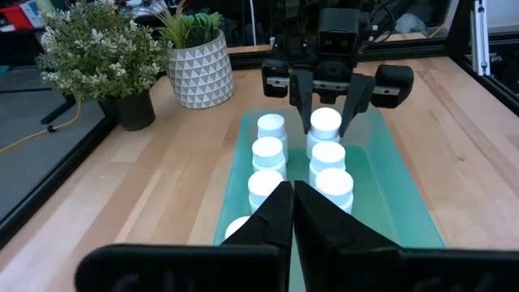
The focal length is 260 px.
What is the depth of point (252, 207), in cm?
27.7
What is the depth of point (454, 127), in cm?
41.2
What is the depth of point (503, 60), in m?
0.592
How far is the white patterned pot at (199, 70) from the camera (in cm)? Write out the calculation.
True span ≈ 12.1 cm
Edge pixels: (193, 47), (215, 104)
Apparent span = √((215 - 193)² + (104 - 47)²) = 61 px
Distance = focal length · true span / apparent span = 260 · 12.1 / 61 = 51.6 cm
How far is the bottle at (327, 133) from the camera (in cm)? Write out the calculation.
True span ≈ 3.5 cm
Edge pixels: (308, 132), (338, 134)
Apparent span = √((338 - 308)² + (134 - 132)²) = 30 px
Distance = focal length · true span / apparent span = 260 · 3.5 / 30 = 30.3 cm
